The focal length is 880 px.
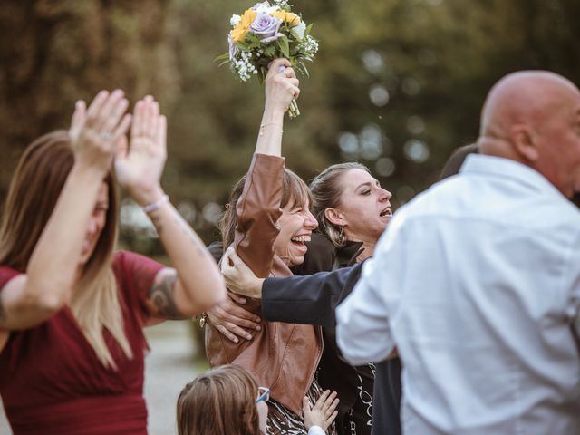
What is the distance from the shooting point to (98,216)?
3.07m

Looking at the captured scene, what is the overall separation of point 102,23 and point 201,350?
7415mm

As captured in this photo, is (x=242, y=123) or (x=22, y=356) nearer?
(x=22, y=356)

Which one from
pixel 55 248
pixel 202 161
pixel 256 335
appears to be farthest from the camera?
pixel 202 161

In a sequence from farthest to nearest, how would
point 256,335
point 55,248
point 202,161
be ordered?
1. point 202,161
2. point 256,335
3. point 55,248

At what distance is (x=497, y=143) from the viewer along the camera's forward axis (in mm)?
3020

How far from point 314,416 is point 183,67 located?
31.7 metres

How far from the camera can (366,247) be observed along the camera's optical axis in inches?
204

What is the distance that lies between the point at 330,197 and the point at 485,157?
7.61 ft

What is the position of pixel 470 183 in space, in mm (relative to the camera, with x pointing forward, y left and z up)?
(2990, -616, 116)

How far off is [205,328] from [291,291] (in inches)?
34.7

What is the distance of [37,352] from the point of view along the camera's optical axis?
2.98 metres

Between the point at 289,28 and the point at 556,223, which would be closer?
the point at 556,223

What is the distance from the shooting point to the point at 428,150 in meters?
40.3

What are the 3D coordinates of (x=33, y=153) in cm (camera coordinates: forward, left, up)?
(305, 89, 22)

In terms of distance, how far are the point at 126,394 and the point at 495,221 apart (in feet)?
4.61

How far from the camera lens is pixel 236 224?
15.8ft

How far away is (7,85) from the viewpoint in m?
18.5

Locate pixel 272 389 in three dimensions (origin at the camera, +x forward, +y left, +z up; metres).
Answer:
(4.41, 0.09, -0.86)

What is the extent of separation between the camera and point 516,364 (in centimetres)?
282

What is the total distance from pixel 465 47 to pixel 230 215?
32.6 m

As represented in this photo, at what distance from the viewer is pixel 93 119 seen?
9.23 ft
